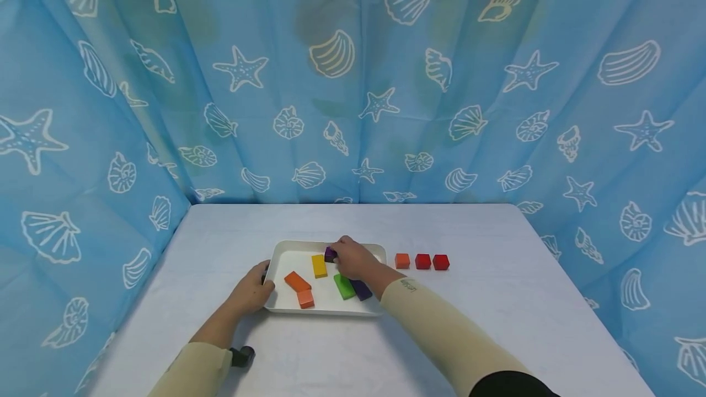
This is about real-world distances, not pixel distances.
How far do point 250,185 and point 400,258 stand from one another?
47.6 centimetres

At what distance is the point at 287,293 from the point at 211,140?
463 millimetres

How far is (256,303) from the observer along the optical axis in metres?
0.529

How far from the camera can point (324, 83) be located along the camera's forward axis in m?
0.587

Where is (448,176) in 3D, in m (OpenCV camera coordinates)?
(0.293, -0.075, 0.785)

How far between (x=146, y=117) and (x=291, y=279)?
0.559m

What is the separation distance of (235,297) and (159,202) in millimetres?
337

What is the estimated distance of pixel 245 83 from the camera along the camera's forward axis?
1.873 ft

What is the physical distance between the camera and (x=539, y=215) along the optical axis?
864 millimetres

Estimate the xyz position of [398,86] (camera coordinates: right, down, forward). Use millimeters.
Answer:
(113, -275, 601)

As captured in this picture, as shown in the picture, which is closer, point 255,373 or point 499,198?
point 255,373

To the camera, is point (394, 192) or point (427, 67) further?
point (394, 192)

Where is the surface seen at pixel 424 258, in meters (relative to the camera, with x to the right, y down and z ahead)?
(0.192, 0.160, 0.673)

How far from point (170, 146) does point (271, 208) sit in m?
0.315

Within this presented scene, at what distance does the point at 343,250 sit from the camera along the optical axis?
23.22 inches

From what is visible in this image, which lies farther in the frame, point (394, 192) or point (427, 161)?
point (394, 192)

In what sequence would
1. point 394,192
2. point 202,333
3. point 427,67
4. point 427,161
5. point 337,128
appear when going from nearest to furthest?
1. point 202,333
2. point 427,67
3. point 337,128
4. point 427,161
5. point 394,192

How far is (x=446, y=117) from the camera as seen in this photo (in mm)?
650

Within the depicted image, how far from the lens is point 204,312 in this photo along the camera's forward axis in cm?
59.7

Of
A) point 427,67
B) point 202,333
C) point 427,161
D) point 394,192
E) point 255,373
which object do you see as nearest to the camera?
point 202,333

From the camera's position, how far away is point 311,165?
0.754 meters

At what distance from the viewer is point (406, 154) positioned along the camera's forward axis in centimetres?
72.9

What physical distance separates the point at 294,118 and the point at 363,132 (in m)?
0.170
